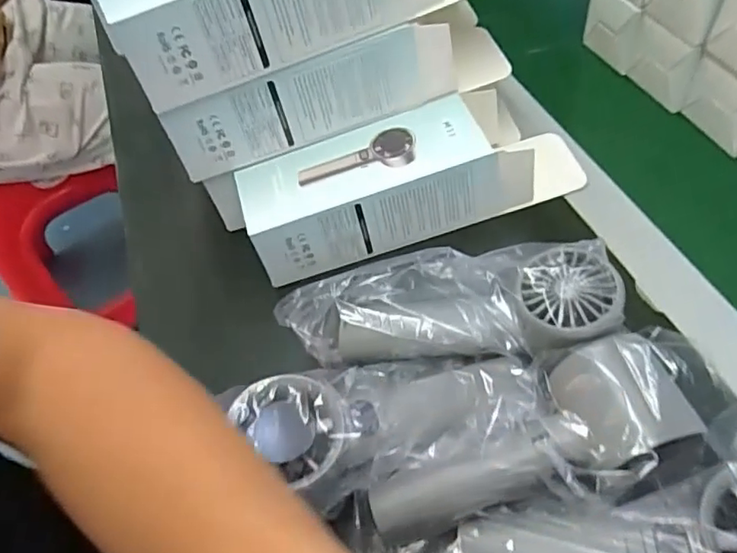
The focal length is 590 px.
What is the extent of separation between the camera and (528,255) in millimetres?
322

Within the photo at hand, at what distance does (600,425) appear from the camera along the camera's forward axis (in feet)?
0.88

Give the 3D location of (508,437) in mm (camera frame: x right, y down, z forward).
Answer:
(66, 75, 278)

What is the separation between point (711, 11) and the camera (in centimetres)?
38.3

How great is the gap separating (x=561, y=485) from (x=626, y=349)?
71 mm

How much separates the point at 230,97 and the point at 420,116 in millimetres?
123

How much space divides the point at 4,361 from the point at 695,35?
1.496ft

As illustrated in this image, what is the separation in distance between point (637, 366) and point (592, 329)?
27mm

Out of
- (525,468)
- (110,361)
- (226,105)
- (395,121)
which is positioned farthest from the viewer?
(395,121)

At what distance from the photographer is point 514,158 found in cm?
37.6

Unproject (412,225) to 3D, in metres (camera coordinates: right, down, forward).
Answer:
(0.030, -0.035, 0.394)

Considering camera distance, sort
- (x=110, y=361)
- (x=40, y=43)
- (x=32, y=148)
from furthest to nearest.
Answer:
1. (x=40, y=43)
2. (x=32, y=148)
3. (x=110, y=361)

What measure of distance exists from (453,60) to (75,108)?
0.74 metres

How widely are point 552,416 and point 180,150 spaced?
265 mm

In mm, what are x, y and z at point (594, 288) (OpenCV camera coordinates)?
(115, 6, 295)

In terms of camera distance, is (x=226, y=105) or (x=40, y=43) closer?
(x=226, y=105)

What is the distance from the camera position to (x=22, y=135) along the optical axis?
34.14 inches

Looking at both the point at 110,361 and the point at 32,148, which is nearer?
the point at 110,361

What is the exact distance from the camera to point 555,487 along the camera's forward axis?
26.0 centimetres

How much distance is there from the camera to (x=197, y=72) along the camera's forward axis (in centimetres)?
32.8

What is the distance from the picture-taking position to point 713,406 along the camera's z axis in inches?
10.23

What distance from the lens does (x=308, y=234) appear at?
0.37 m

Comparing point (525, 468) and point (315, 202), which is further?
point (315, 202)
